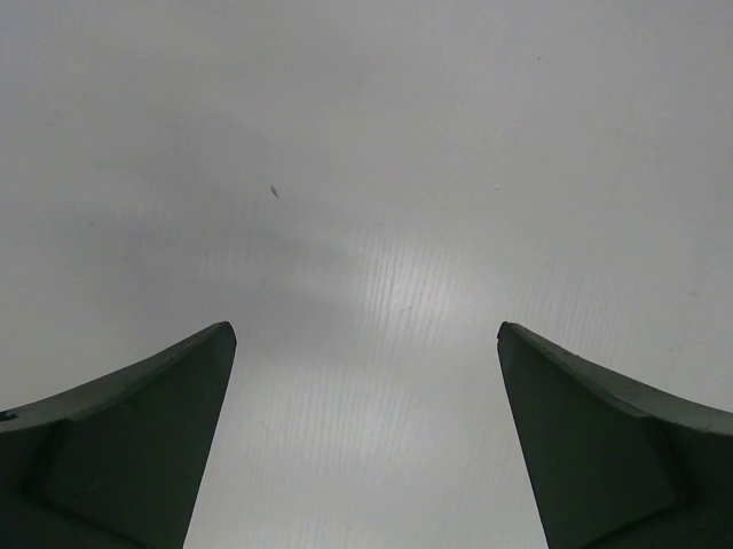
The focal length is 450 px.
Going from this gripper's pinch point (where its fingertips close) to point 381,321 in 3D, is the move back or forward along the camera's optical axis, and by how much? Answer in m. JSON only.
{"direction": "forward", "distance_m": 0.119}

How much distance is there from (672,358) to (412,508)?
8.17 inches

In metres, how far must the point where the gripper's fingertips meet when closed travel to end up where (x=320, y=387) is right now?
0.13

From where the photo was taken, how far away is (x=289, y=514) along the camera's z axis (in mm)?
268

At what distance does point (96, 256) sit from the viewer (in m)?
0.23

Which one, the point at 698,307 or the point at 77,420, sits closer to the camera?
the point at 77,420

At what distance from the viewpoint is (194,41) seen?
0.773 feet

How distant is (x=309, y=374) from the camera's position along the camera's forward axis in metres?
0.26

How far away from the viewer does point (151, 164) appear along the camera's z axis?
237 millimetres

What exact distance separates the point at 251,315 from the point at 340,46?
0.521 feet

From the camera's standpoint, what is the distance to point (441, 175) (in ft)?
0.88

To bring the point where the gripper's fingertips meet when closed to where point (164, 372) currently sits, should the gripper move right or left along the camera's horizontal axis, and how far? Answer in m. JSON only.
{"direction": "left", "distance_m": 0.045}

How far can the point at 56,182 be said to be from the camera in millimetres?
229

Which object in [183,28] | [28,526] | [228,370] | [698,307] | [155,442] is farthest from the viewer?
[698,307]

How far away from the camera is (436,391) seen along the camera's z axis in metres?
0.28

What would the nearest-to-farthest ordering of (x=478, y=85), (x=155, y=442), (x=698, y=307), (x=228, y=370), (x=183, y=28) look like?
1. (x=155, y=442)
2. (x=228, y=370)
3. (x=183, y=28)
4. (x=478, y=85)
5. (x=698, y=307)

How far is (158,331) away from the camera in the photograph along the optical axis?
0.24 metres

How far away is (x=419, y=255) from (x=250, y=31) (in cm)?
15.5

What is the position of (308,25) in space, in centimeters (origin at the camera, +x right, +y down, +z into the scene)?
(-3.3, -14.1, 24.6)

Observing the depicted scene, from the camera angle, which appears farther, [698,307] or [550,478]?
[698,307]

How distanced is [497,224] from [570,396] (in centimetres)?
19.3

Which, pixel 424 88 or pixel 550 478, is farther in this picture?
pixel 424 88

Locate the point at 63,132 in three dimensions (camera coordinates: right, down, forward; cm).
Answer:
(-15.7, -7.7, 22.8)

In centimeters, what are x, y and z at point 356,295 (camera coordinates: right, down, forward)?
(-0.7, 0.8, 26.4)

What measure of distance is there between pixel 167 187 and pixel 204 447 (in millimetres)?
162

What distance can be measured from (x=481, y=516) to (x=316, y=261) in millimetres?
199

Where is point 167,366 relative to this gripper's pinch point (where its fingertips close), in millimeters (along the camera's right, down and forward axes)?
(-45, 3, -45)
